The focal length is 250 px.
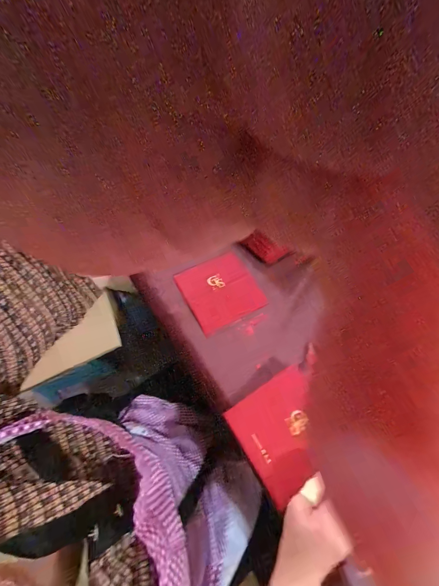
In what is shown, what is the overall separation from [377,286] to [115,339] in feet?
1.64

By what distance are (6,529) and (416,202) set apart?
0.57m

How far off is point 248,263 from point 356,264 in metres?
0.20

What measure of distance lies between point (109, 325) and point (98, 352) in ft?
0.20

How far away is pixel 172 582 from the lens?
228 millimetres

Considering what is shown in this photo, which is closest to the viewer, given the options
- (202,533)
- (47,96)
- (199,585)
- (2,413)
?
(47,96)

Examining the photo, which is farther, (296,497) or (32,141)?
(296,497)

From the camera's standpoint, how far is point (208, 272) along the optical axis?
508mm

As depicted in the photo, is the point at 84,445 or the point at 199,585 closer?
the point at 84,445

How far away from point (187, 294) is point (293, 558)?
400mm

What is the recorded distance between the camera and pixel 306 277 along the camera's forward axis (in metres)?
0.51

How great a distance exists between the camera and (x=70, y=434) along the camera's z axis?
24.5 centimetres

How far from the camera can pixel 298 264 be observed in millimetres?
506

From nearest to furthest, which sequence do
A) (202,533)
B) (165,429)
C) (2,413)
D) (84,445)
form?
1. (2,413)
2. (84,445)
3. (202,533)
4. (165,429)

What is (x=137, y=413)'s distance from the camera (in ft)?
1.69

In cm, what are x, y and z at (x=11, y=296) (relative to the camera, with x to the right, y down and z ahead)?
(-16.8, 0.3, 20.3)

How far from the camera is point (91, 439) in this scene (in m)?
0.26

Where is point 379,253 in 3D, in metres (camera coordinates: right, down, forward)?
(0.286, -0.070, 0.451)

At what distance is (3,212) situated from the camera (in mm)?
309

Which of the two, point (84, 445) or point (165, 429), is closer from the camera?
point (84, 445)

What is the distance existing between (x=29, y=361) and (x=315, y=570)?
39.3 cm

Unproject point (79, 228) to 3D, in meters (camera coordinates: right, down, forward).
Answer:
(-0.197, -0.091, 0.354)

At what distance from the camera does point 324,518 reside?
0.30 m
